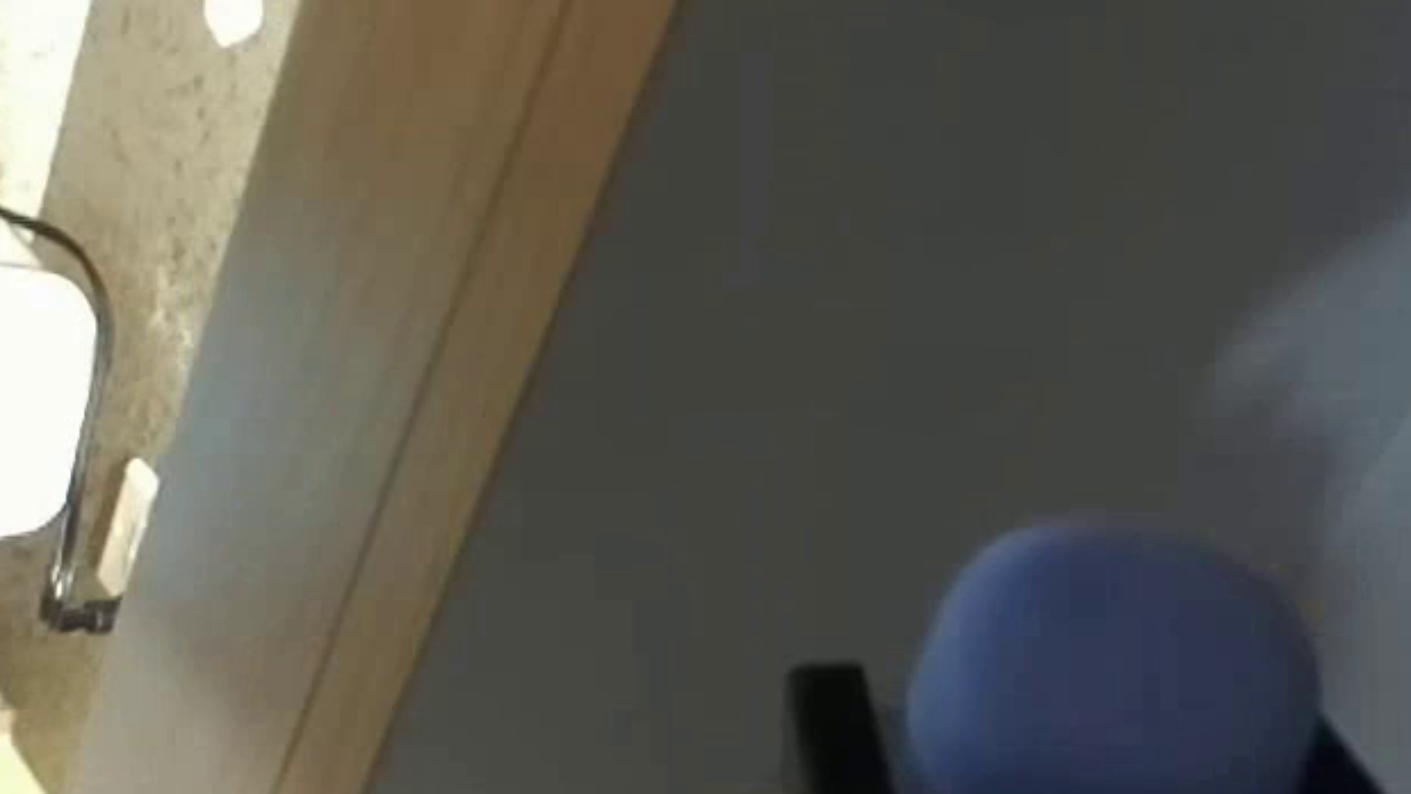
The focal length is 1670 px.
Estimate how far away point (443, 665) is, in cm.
22.2
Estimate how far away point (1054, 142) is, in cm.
24.3
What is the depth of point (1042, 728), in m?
0.15
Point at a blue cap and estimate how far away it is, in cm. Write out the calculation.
Position in the image: (1111, 706)
Edges: (921, 655), (1293, 792)
Span in the image = sqrt((1293 - 921)^2 + (792 - 655)^2) = 396 px
Physical span ≈ 3.6 cm
Distance from the camera = focal length * physical span / span in the image = 1670 * 3.6 / 396 = 15.2 cm
